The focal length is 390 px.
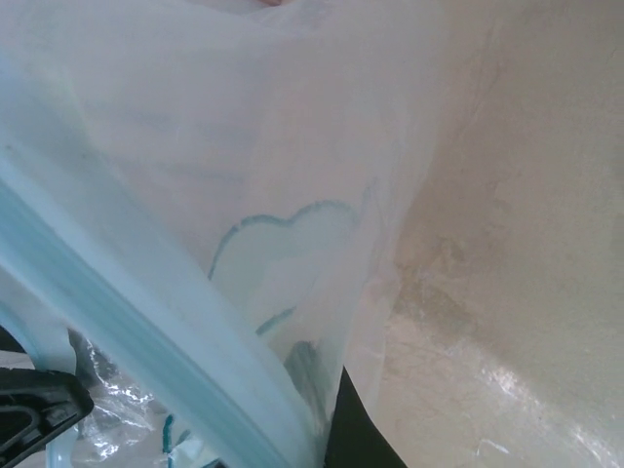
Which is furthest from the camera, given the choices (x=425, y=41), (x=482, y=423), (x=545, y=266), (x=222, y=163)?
(x=222, y=163)

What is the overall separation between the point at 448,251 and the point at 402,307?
0.07 m

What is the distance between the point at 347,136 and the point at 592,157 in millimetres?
187

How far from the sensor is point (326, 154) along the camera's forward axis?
13.88 inches

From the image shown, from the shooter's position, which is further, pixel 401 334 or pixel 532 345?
pixel 401 334

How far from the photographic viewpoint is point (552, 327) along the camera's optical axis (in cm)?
23.8

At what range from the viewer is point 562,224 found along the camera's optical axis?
236mm

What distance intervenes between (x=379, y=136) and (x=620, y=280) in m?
0.20

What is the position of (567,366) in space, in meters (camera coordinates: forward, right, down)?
(0.230, 0.156, 0.081)

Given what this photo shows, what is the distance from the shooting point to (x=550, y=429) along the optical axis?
23.7cm

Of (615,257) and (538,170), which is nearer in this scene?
(615,257)

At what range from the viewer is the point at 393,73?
33.6cm

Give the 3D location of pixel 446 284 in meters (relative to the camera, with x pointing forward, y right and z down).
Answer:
(0.304, 0.108, 0.042)

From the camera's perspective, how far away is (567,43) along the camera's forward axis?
238mm

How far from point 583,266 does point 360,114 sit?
21.2cm

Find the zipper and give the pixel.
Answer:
(147, 332)

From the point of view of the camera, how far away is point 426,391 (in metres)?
0.32

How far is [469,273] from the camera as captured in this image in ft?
0.94
